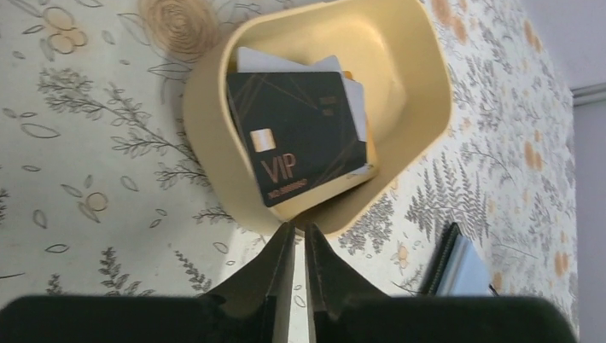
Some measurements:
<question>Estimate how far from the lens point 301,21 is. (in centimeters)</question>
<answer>19.4 centimeters.</answer>
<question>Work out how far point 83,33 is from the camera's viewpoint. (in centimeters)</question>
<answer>14.7 centimeters.</answer>
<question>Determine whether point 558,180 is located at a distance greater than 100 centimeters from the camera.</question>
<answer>No.</answer>
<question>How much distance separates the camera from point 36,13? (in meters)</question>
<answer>0.137 meters.</answer>
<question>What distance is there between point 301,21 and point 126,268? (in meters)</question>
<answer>0.145 meters.</answer>
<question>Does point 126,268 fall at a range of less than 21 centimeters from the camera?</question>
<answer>Yes.</answer>
